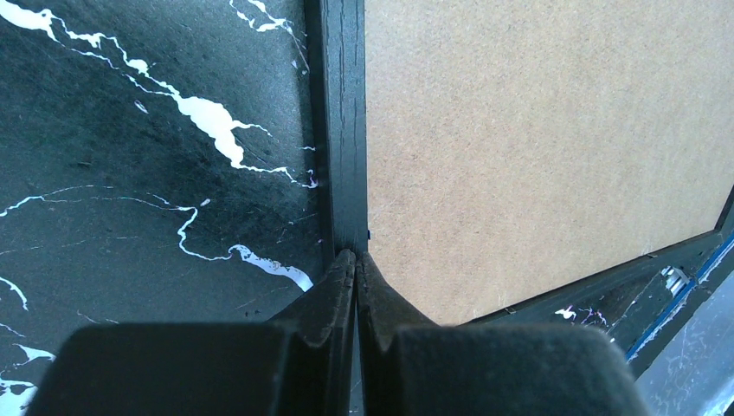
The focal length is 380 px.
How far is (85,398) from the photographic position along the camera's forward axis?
0.030 meters

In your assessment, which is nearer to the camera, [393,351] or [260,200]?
[393,351]

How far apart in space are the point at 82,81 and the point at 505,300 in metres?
0.219

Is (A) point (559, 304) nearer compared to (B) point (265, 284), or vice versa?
(B) point (265, 284)

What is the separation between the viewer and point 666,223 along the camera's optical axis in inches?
10.42

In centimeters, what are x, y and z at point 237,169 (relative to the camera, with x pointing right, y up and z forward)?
(-4.4, 1.5, 13.3)

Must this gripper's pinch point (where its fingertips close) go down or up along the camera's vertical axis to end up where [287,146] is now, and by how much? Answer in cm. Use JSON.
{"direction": "up", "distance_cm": 4.2}

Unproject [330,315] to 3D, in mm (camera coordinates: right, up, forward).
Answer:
(-7, -23, 82)

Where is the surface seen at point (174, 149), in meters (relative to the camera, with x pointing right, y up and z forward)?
(-0.061, 0.020, 0.122)

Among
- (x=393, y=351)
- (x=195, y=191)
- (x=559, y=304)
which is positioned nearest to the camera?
(x=393, y=351)

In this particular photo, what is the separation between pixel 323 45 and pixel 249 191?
57mm

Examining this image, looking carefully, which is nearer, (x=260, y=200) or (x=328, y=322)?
(x=328, y=322)

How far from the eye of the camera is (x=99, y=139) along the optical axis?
4.42 inches

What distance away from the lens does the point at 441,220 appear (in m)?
0.172

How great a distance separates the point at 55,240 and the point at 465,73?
6.10 inches

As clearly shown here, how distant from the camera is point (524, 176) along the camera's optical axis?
0.184m

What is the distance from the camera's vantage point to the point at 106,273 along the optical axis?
0.128 m

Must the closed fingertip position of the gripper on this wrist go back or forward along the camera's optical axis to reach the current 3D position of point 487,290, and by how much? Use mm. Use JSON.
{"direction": "forward", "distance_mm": 58}

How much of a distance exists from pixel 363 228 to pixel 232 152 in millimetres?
58

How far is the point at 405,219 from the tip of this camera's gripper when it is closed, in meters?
0.029

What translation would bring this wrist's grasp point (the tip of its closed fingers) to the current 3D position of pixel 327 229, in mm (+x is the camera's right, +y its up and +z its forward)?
(-11, 11, 3)

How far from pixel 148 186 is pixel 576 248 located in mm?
232

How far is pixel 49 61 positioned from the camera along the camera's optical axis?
0.331 ft

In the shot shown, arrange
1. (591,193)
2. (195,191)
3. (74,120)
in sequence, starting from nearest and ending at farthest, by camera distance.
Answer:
(74,120) < (195,191) < (591,193)

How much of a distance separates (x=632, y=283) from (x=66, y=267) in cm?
36.0

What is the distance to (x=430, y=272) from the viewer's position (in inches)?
7.16

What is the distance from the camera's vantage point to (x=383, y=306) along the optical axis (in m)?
0.088
